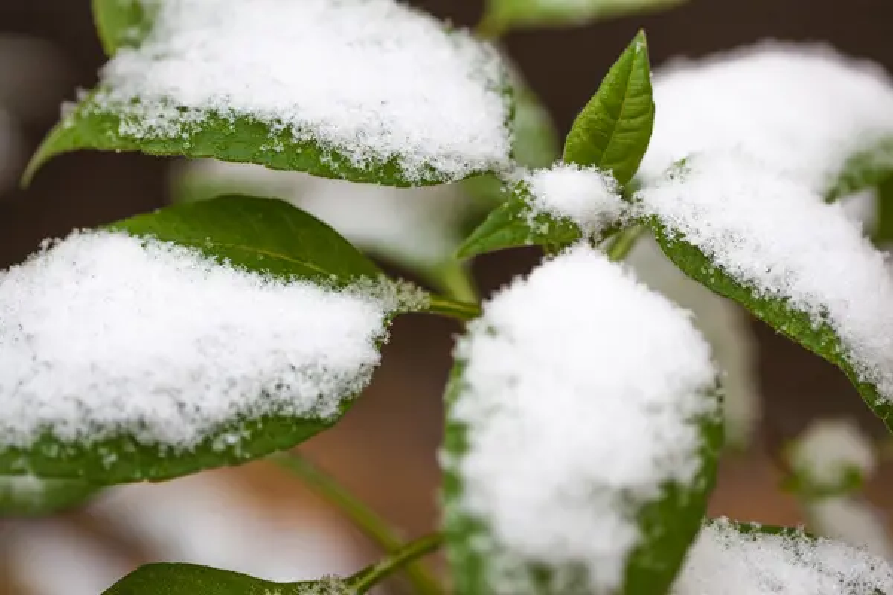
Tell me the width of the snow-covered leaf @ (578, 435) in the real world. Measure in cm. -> 2.9 cm
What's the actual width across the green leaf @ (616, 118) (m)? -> 0.009 m
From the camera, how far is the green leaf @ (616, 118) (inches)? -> 7.3 in
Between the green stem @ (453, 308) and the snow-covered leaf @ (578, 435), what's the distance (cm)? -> 5.1 cm
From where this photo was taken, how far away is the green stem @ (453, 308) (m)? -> 0.202 m
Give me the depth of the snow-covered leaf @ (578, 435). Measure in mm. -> 154 mm
